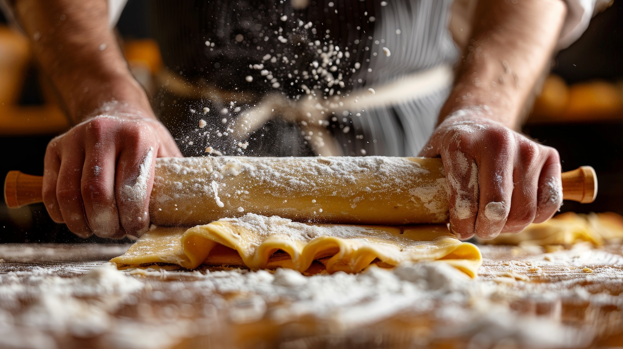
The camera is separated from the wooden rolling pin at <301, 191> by 450 mm.
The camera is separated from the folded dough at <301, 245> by 400 mm.
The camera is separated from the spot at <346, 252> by 380 mm.
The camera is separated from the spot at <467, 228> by 445 mm.
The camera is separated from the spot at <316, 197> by 450 mm.
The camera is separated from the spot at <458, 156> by 438 mm.
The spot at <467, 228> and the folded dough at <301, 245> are 138 mm apart.
